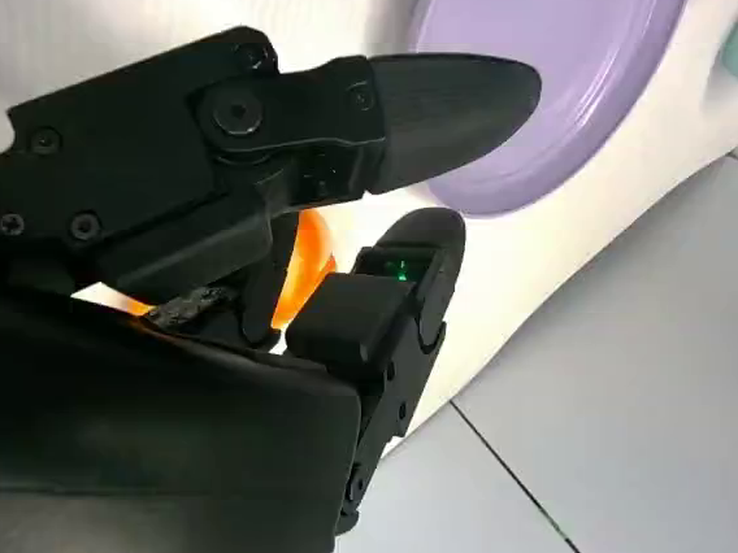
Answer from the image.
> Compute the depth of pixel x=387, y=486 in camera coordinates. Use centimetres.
50.4 centimetres
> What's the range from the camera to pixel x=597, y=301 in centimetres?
50.9 centimetres
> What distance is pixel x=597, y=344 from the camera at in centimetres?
49.2 centimetres
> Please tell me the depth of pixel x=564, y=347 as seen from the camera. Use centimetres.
50.1 centimetres
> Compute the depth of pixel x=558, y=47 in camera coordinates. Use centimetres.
26.7 centimetres
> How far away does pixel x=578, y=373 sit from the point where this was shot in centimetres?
48.5 centimetres
